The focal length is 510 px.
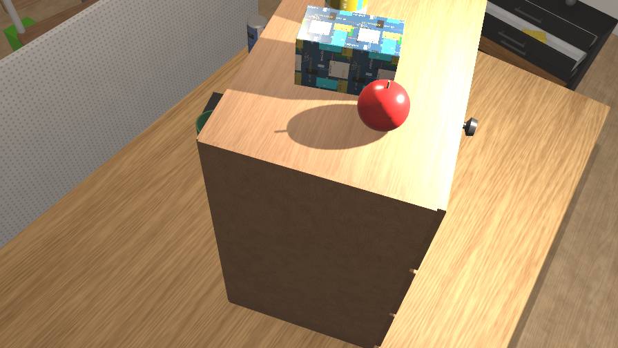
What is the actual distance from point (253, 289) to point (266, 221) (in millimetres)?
242

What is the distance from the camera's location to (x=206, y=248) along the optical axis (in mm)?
1025

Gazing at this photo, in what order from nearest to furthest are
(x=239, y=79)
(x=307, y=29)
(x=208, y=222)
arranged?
(x=307, y=29), (x=239, y=79), (x=208, y=222)

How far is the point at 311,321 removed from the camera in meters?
0.901

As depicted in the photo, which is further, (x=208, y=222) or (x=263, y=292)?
(x=208, y=222)

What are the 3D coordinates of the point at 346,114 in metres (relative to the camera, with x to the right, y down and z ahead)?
(0.047, -0.074, 0.623)

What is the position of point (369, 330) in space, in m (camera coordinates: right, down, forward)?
(0.101, 0.263, 0.849)

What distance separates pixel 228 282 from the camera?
88.5cm

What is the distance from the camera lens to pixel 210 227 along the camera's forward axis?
3.459ft

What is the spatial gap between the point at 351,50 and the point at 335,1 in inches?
4.85

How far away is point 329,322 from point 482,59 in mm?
918

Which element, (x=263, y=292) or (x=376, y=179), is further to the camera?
(x=263, y=292)

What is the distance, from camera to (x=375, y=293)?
2.417ft

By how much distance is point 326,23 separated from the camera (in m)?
0.611

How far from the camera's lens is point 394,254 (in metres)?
0.638

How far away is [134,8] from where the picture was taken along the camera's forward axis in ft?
4.474

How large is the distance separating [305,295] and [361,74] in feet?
1.264
